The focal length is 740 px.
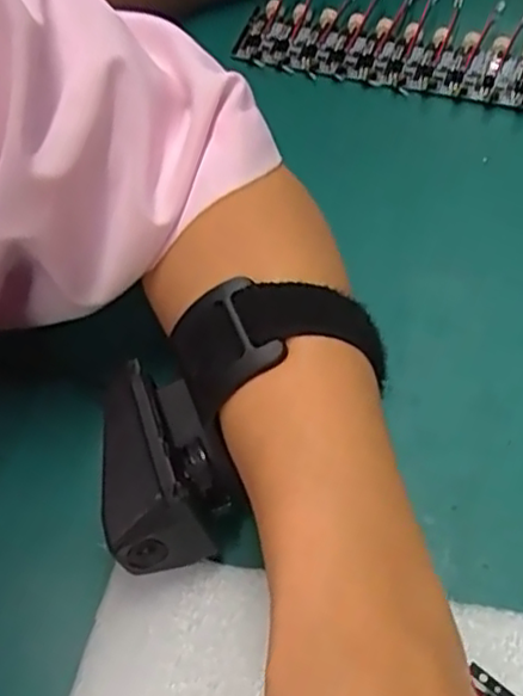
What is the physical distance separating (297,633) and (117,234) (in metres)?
0.143

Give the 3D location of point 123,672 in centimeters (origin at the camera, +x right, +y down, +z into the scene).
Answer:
(-4.1, 9.6, 21.3)

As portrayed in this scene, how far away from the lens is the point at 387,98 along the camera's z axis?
39.2cm

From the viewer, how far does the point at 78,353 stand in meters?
0.282

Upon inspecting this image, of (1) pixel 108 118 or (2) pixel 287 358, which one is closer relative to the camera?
(2) pixel 287 358

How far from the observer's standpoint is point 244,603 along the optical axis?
0.734 ft

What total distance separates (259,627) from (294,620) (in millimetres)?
84

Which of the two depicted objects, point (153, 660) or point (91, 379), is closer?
point (153, 660)

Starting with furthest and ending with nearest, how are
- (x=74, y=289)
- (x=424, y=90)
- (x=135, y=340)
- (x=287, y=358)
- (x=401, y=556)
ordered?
(x=424, y=90)
(x=135, y=340)
(x=74, y=289)
(x=287, y=358)
(x=401, y=556)

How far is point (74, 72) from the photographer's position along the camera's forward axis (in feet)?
0.724

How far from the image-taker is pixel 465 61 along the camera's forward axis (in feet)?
1.281

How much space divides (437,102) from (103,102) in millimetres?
215

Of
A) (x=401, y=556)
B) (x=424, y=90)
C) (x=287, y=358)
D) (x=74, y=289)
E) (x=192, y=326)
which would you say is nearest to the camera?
(x=401, y=556)

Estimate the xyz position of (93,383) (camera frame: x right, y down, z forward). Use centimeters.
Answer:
(-6.0, 1.4, 27.2)

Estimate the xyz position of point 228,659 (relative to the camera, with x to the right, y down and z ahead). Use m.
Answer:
(-0.010, 0.093, 0.213)

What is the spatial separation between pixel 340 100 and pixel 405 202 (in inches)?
2.47

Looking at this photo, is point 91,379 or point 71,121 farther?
point 91,379

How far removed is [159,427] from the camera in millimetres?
226

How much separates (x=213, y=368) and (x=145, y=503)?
0.043 m

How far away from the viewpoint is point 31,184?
210mm

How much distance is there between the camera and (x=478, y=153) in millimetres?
376

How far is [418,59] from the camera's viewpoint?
40.0 cm

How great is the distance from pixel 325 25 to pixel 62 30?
0.759ft
